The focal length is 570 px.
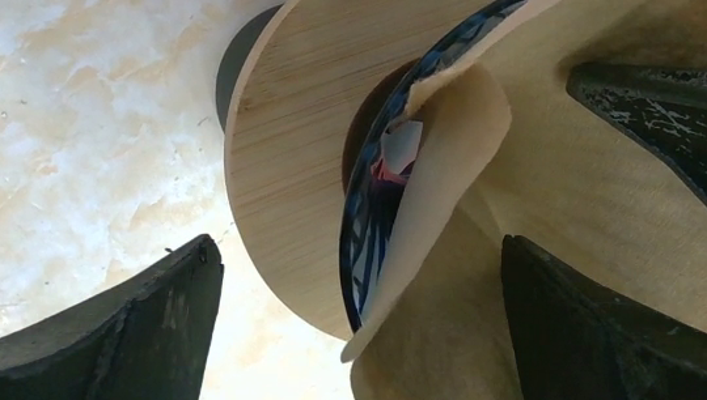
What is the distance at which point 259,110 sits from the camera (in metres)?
0.14

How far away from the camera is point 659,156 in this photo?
12.3cm

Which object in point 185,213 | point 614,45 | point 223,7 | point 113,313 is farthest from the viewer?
point 185,213

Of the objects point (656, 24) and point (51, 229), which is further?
point (51, 229)

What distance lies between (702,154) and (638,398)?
0.06 m

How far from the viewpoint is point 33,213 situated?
10.30 inches

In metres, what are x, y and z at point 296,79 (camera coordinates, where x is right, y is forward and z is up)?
(-0.014, 0.138, 0.030)

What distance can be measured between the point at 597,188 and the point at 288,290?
0.09 m

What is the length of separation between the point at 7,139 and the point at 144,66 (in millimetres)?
67

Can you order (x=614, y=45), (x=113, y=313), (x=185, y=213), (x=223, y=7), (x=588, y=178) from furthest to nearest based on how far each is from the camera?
1. (x=185, y=213)
2. (x=223, y=7)
3. (x=588, y=178)
4. (x=614, y=45)
5. (x=113, y=313)

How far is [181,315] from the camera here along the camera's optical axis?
117 mm

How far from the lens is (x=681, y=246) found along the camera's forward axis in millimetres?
136

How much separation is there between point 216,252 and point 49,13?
6.38 inches

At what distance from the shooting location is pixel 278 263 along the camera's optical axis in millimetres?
153

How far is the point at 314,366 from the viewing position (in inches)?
13.43

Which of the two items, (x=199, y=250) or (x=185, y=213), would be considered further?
(x=185, y=213)

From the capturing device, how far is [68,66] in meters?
0.25

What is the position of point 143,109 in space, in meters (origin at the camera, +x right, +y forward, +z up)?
(-0.098, 0.264, 0.043)

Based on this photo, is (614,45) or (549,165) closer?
(614,45)

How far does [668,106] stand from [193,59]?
213 mm

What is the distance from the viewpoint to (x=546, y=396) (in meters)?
0.11

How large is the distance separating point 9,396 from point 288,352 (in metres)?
0.28

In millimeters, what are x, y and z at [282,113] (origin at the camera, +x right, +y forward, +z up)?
(-18, 140, 22)
